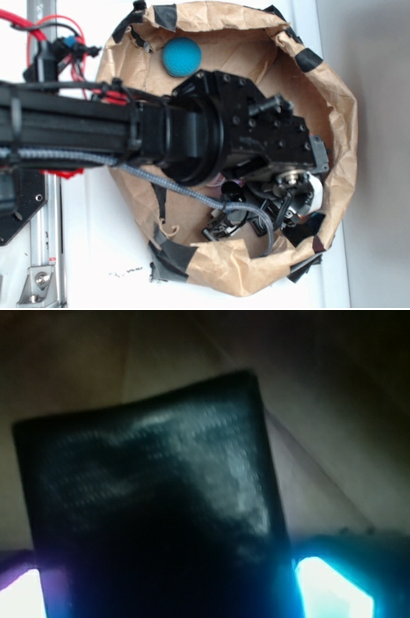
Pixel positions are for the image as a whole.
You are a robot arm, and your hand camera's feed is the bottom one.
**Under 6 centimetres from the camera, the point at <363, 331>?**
No

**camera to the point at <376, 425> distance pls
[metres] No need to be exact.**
0.09 metres

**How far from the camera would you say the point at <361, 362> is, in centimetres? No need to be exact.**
9 centimetres

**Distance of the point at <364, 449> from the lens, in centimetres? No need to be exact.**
9 centimetres

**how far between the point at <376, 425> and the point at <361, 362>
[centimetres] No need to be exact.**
2 centimetres

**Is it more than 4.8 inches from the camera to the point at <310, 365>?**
No

